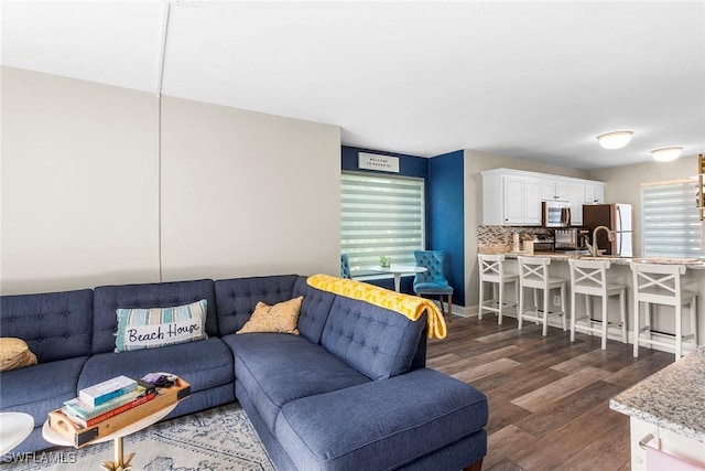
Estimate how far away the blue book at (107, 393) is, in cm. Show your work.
Opposite edges: (81, 401), (134, 380)
Physical span ≈ 26.4 cm
Apparent span = √((134 − 81)² + (401 − 380)²) = 57 px
Focal length ≈ 350 px
Distance = focal length × physical span ÷ apparent span = 350 × 26.4 ÷ 57 = 162.1 cm
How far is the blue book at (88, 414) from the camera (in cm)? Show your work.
Opposite edges: (61, 409), (145, 392)
Physical span ≈ 37.8 cm
Apparent span = √((145 − 61)² + (409 − 392)²) = 86 px
Distance = focal length × physical span ÷ apparent span = 350 × 37.8 ÷ 86 = 153.8 cm
